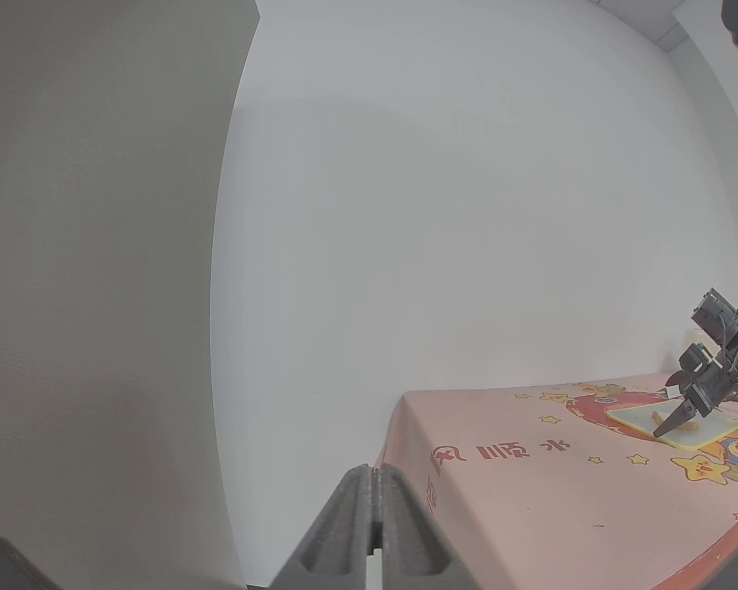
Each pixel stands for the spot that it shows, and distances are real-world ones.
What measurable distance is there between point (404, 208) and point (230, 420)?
68.9 cm

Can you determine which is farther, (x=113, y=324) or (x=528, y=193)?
(x=528, y=193)

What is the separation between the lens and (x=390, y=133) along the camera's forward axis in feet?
2.234

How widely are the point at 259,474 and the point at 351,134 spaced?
0.924 metres

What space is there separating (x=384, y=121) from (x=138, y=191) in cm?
62.7

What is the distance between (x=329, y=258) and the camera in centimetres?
64.5

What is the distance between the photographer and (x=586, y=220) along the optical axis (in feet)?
2.269

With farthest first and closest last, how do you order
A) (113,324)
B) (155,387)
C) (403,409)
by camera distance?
(403,409) → (155,387) → (113,324)

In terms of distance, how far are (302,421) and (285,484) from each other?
7.52 inches

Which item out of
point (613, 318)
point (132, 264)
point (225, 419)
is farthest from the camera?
point (613, 318)

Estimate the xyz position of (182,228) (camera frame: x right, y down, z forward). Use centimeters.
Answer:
(-27.6, -10.6, 35.9)

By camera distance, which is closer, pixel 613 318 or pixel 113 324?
pixel 113 324

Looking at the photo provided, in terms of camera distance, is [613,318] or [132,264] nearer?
[132,264]

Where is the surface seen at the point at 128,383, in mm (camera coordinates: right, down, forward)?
(-273, 93, 235)

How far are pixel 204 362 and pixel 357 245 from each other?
0.419 meters

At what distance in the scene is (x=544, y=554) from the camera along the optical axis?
125 mm

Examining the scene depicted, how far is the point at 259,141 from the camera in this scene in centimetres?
66.4

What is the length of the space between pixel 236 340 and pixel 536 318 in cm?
77.1

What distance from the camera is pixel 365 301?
25.20 inches

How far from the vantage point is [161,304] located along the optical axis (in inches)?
12.22

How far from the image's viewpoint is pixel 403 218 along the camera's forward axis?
0.662 meters

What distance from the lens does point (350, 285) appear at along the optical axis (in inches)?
25.27

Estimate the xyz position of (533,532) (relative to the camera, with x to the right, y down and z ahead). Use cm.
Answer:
(13.8, 18.9, 15.1)
